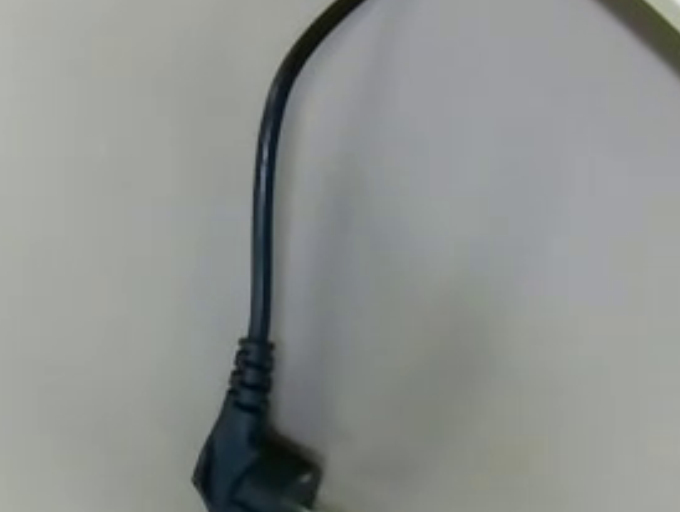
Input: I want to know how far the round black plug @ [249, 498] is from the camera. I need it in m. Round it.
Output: approximately 0.27 metres
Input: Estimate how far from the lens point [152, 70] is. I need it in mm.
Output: approximately 311 millimetres
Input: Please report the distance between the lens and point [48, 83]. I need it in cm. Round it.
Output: approximately 31 centimetres
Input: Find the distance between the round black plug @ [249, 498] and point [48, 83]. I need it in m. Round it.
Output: approximately 0.17 metres
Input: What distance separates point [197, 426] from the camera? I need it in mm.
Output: approximately 301 millimetres
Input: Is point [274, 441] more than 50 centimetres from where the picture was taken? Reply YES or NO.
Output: NO
